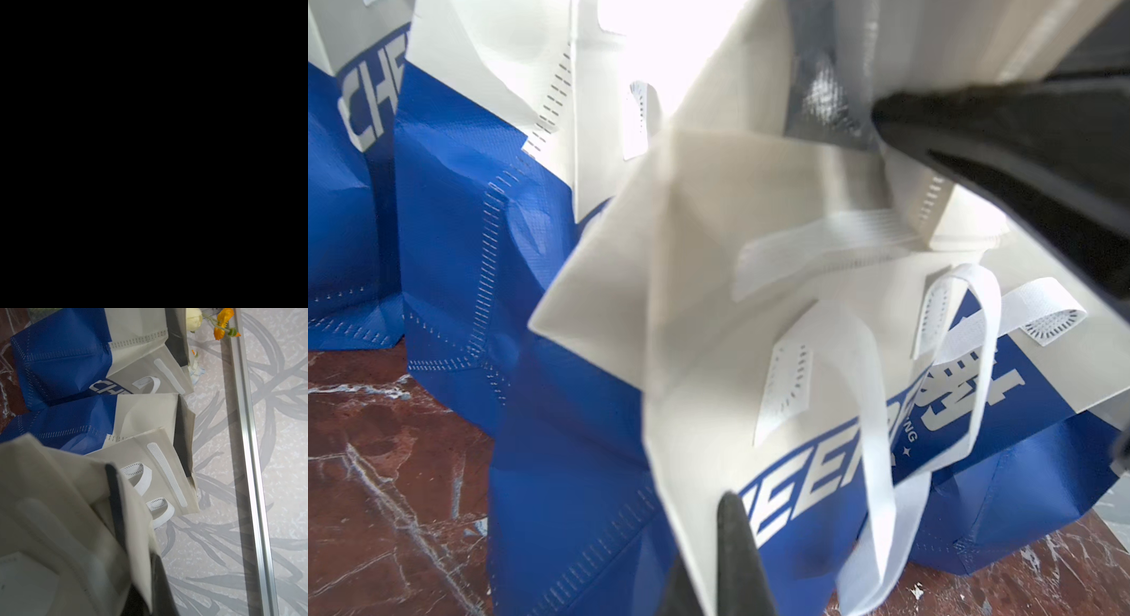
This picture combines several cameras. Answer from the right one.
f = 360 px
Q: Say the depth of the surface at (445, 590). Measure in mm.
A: roughly 183 millimeters
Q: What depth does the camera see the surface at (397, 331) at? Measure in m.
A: roughly 0.254 meters
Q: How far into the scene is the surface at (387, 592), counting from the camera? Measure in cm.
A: roughly 17.4 centimeters
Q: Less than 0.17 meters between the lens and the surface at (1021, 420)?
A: no
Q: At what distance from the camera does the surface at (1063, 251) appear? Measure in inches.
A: roughly 3.0 inches
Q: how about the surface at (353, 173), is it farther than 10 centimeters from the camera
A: yes
